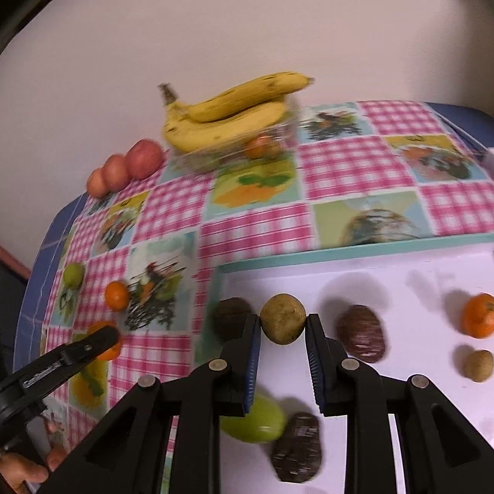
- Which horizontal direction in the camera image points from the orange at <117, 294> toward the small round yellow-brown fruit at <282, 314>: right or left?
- Right.
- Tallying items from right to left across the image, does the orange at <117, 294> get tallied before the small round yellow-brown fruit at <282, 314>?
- No.
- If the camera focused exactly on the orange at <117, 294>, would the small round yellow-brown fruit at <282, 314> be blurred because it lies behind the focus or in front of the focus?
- In front of the focus.
